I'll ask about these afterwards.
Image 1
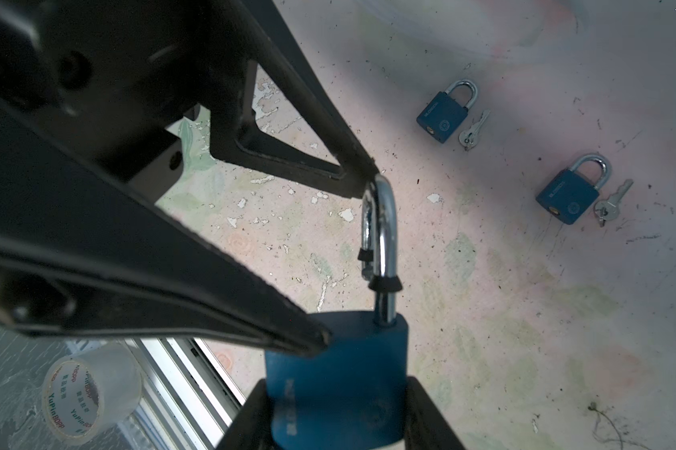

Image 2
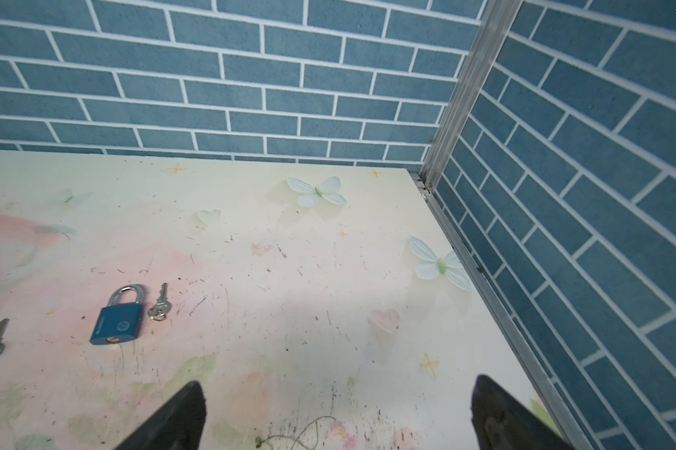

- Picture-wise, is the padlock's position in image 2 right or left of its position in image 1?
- Left.
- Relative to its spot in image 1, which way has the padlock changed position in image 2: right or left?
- Left.
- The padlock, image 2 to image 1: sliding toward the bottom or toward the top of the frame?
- Toward the top.
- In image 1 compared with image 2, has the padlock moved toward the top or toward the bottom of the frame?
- Toward the top.
